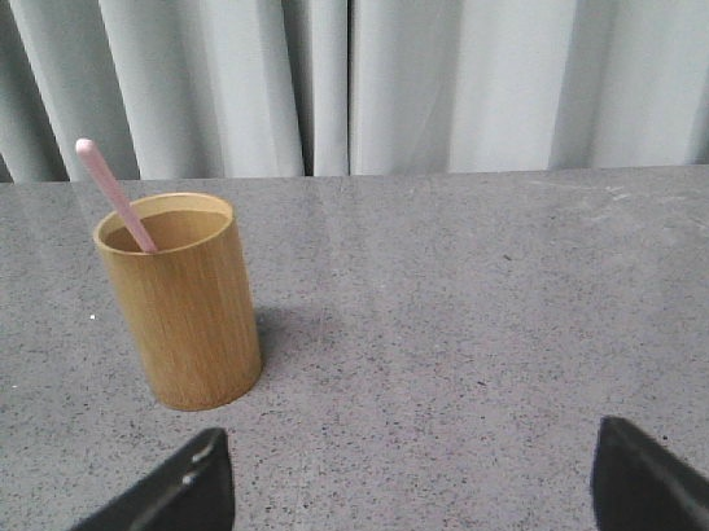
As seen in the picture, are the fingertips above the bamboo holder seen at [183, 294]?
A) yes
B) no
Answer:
B) no
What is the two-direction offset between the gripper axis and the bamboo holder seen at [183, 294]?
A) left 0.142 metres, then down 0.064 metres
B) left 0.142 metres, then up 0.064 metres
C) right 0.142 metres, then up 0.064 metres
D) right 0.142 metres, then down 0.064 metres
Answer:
A) left 0.142 metres, then down 0.064 metres
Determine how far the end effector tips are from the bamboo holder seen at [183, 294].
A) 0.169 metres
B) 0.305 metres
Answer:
B) 0.305 metres
